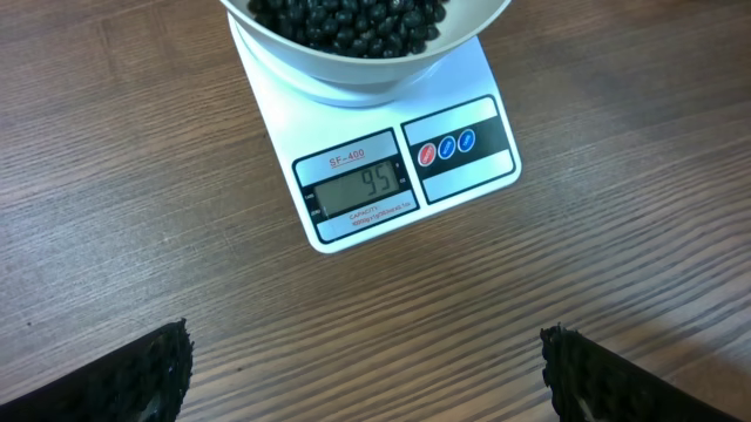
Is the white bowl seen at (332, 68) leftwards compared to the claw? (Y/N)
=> Y
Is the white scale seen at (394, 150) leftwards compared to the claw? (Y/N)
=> N
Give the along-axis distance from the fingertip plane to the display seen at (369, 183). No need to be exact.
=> 6 in
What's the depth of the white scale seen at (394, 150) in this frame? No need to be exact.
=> 10 in
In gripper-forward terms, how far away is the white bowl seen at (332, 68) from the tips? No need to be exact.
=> 4 in
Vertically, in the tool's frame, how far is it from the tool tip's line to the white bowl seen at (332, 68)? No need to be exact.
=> up 2 in
